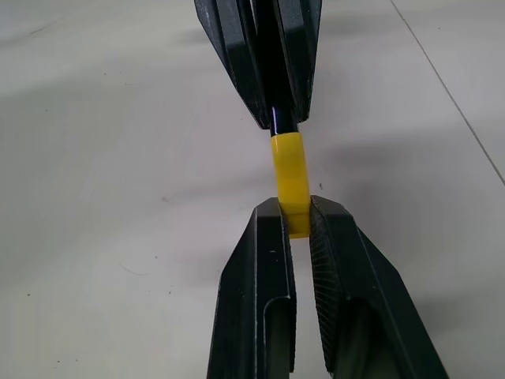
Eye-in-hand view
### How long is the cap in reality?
31 millimeters

